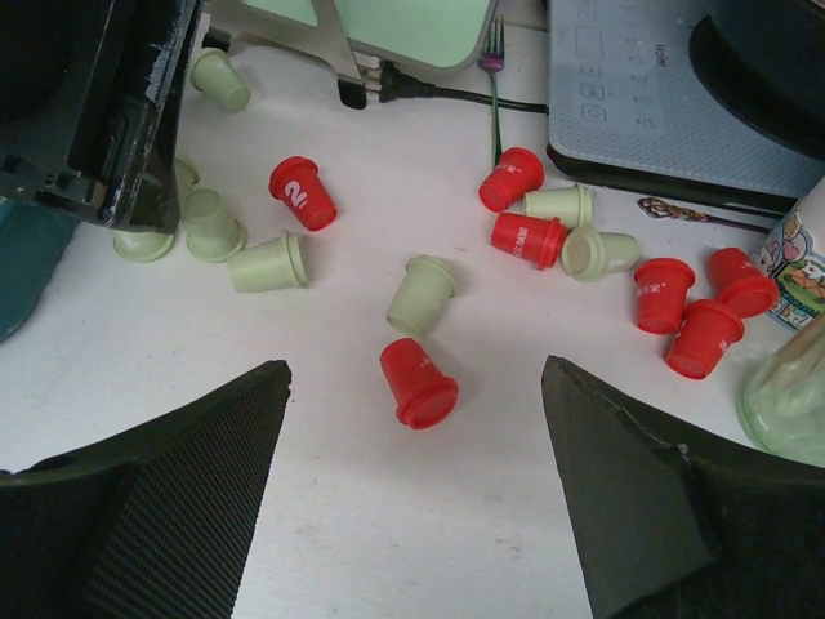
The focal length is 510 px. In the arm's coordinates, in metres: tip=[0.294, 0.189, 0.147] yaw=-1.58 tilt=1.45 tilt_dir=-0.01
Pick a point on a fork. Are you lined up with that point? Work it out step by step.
Fork: pixel (491, 61)
Going straight down, the gripper lands at: (391, 490)
Gap right in the picture ≈ 0.078 m
Gap up in the picture ≈ 0.370 m
Picture right, in the arm's axes = (cos(yaw), sin(yaw)) = (cos(-1.58), sin(-1.58)) = (-0.009, -1.000)
Picture up, in the arm's axes = (-sin(yaw), cos(yaw)) = (1.000, -0.009)
Move = gap right × picture right + gap up × picture up = 0.078 × (-0.009, -1.000) + 0.370 × (1.000, -0.009) = (0.369, -0.081) m
Target = tip + move = (0.294, 0.189) + (0.369, -0.081) = (0.663, 0.108) m
Distance to move = √(0.369² + (-0.081)²) = 0.378 m
Lined up (within 0.02 m)? 0.378 ≥ 0.02, so no
